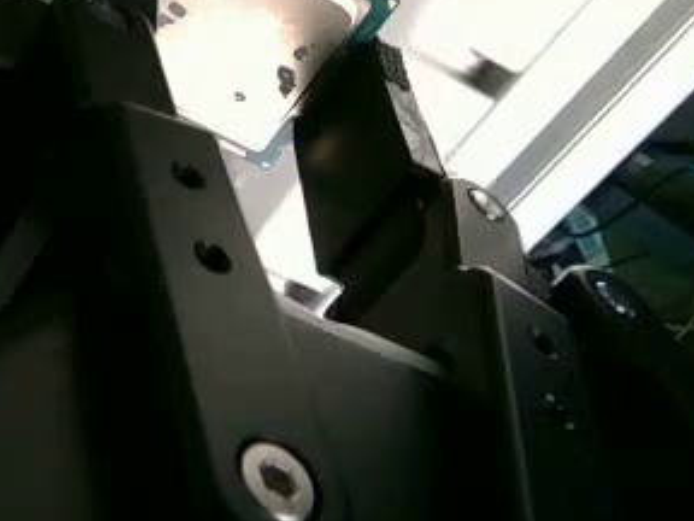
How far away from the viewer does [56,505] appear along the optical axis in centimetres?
6.6

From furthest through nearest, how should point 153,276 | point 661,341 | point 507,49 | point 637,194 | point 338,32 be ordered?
point 637,194, point 507,49, point 338,32, point 661,341, point 153,276

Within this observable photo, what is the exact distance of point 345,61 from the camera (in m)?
0.151

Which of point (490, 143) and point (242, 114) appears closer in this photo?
point (242, 114)

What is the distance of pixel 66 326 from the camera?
7.8 cm

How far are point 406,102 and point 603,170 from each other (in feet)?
0.363

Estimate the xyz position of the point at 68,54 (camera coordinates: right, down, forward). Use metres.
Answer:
(-0.030, -0.022, 0.098)

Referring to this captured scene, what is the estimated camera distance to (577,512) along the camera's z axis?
3.33 inches

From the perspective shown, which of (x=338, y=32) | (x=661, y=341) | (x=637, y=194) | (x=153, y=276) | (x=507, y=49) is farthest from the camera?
(x=637, y=194)

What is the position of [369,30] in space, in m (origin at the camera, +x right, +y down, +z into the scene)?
(0.004, -0.036, 0.148)

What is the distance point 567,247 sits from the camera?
4.427 ft

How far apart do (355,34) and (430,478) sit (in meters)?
0.082

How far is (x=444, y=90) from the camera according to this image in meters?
0.226

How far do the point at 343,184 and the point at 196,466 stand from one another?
8.5 cm

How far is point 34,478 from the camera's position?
6.6cm

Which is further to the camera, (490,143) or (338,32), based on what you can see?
(490,143)

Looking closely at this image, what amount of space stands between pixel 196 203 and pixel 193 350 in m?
0.019

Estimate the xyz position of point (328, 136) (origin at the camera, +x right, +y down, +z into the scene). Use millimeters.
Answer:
(-3, -20, 152)

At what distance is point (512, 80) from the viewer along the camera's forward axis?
0.743ft

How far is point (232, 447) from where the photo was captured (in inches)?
2.65

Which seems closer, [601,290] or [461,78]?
[601,290]

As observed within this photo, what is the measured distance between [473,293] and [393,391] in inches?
0.82

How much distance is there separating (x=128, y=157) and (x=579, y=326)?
0.064 m
